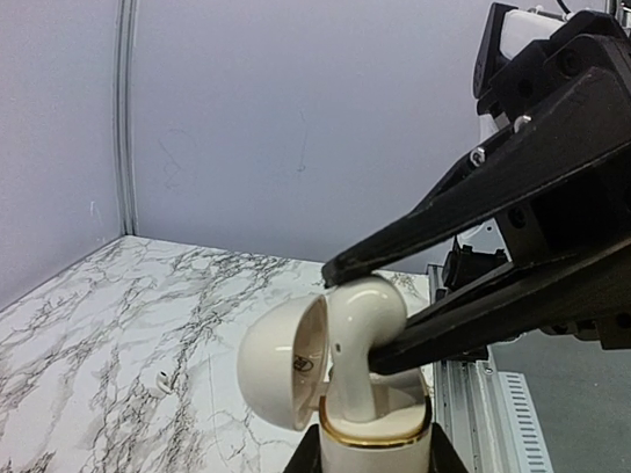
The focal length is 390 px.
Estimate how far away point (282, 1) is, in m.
0.661
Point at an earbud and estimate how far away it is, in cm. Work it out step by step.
Location: (368, 313)
Endpoints: (366, 278), (370, 420)
Size in pixels = √((370 - 366)² + (420 - 278)²) = 142 px
Physical size ≈ 2.7 cm
Depth = focal length × physical size / size in pixels = 390 × 2.7 / 142 = 7.4 cm
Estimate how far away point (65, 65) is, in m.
0.557
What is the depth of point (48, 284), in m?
0.552
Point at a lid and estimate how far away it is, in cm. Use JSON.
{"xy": [283, 351], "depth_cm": 6.9}
